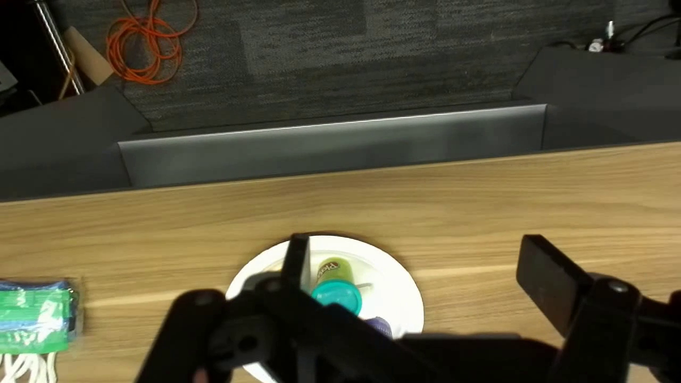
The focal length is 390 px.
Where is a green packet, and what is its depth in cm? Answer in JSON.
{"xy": [35, 319], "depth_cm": 39.5}
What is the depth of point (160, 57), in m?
1.33
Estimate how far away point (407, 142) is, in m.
1.21
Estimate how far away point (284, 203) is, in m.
0.39
